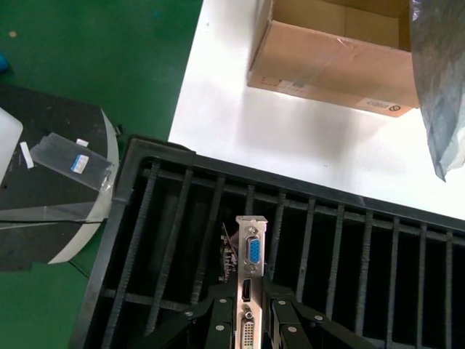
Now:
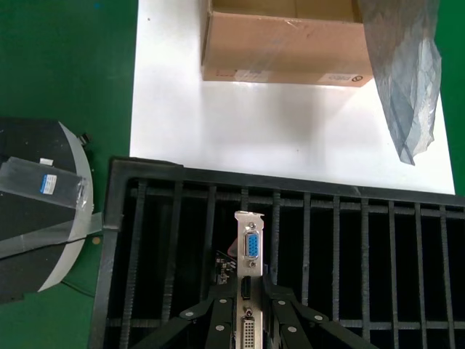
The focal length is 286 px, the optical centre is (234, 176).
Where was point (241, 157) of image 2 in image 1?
[271, 162]
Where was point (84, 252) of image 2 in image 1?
[96, 236]
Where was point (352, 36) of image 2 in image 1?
[398, 64]
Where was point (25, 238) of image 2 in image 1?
[48, 209]
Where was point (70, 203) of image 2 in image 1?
[96, 185]
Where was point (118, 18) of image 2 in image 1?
[171, 26]
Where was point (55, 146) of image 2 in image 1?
[93, 130]
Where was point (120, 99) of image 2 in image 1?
[159, 99]
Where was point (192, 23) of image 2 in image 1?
[246, 34]
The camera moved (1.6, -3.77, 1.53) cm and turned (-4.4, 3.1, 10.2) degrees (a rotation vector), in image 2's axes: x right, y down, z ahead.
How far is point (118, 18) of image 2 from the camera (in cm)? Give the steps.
In image 1: (171, 26)
Lens distortion: small
Without the rotation = (171, 26) rotated by (4.4, -3.1, -10.2) degrees = (122, 10)
Parallax in y = 10 − 18 = -8 px, too small to triangulate
Depth ≈ 121.3 cm
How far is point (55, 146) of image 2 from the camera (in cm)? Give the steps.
In image 1: (93, 130)
Lens distortion: small
Without the rotation = (93, 130) rotated by (4.4, -3.1, -10.2) degrees = (63, 134)
Parallax in y = 134 − 146 = -12 px
Pixels from centre = 134 − 176 = -42 px
Depth = (focal length × move down − pixels from centre × move ahead) ÷ parallax = (286 × (-3.77) − (-42) × 1.53) ÷ (-12) = (-1078.22 − (-64.26)) ÷ (-12) = -1013.96 ÷ (-12) = 84.5 cm
